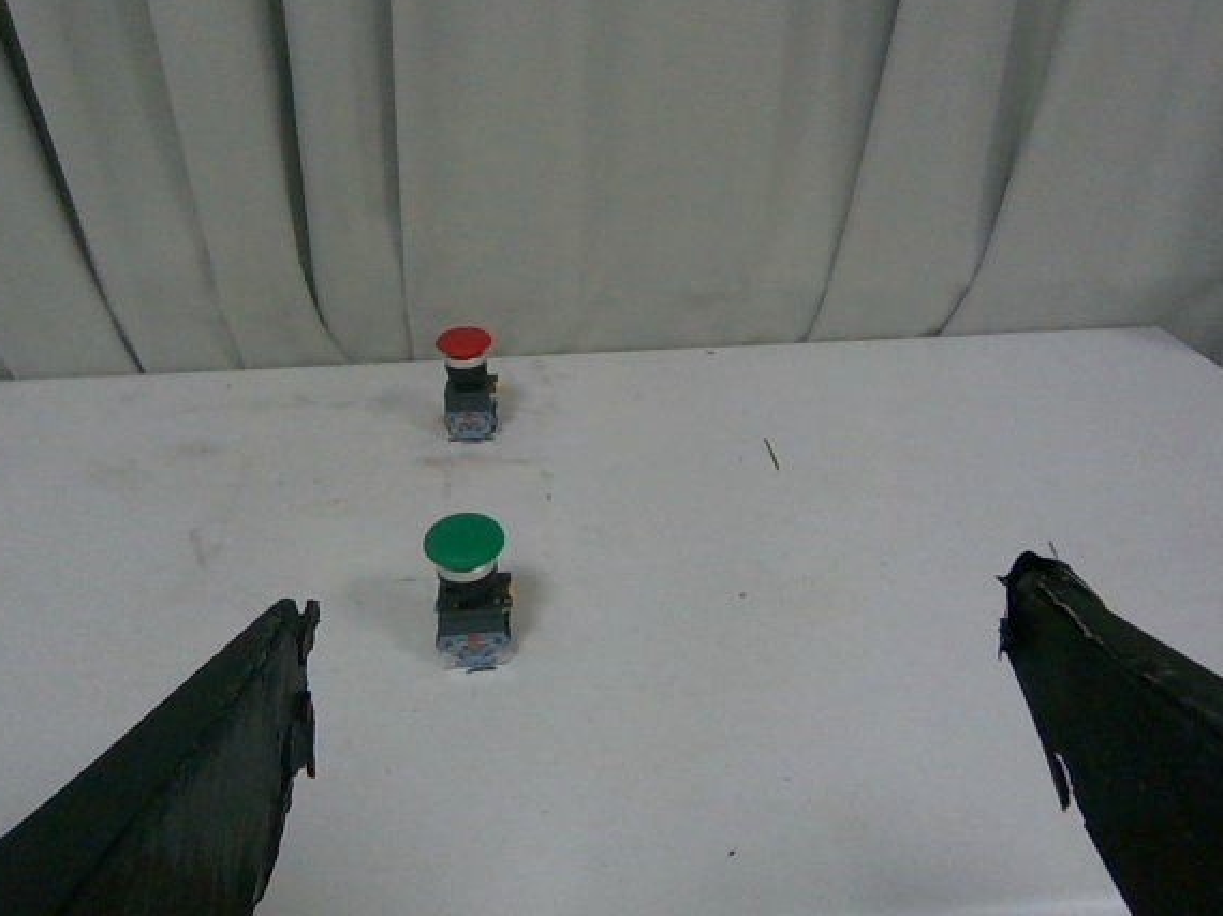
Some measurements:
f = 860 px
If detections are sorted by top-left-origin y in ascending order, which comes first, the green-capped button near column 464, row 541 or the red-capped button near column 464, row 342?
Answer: the red-capped button
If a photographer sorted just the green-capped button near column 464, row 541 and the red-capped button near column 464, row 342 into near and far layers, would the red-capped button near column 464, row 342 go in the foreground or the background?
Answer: the background
